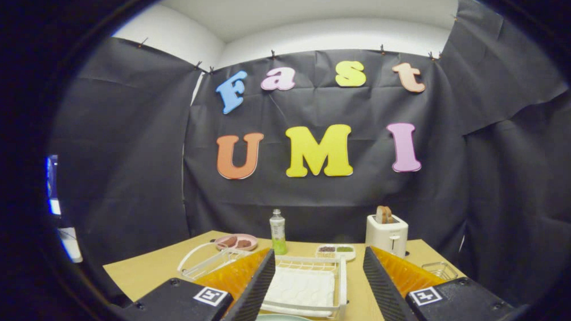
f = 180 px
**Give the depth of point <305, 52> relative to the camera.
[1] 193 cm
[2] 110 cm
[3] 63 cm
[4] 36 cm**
[2]

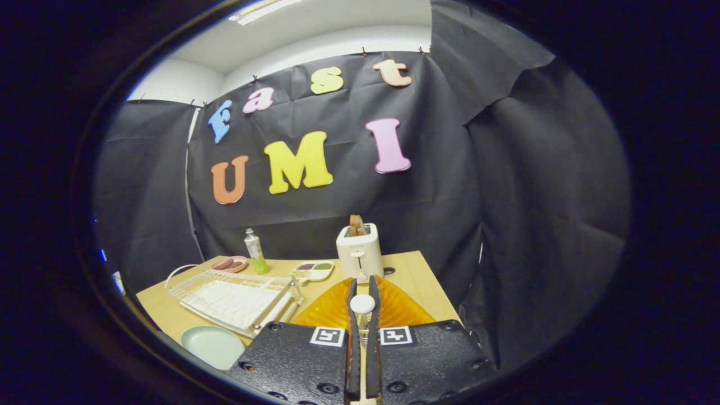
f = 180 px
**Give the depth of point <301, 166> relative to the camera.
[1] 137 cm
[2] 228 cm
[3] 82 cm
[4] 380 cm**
[3]

